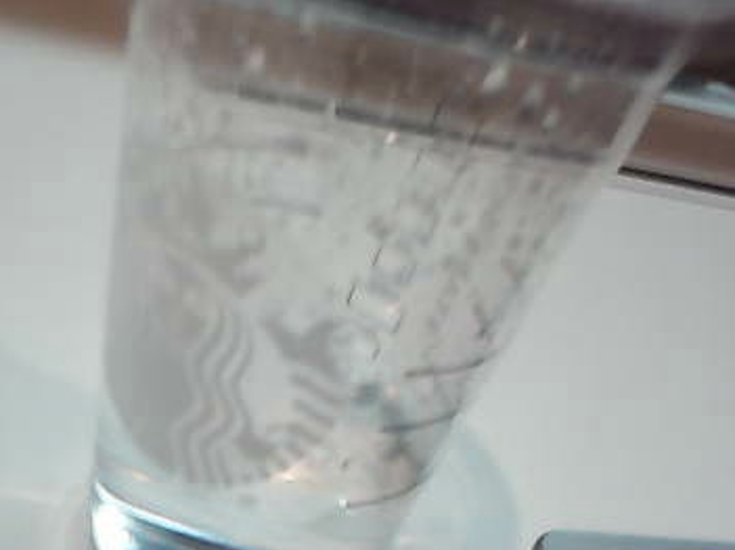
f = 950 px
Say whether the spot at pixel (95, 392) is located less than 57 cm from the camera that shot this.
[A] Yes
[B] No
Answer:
[A]
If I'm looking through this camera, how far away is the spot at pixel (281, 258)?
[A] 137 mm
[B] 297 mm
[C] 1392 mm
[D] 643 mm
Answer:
[A]
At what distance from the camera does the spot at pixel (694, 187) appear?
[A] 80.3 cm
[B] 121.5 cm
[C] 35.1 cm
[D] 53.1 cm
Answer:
[D]
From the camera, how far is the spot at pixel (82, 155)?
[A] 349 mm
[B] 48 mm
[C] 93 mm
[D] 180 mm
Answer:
[A]
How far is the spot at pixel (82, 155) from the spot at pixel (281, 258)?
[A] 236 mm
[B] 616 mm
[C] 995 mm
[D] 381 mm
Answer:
[A]
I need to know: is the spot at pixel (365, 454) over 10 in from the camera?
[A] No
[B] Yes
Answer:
[A]
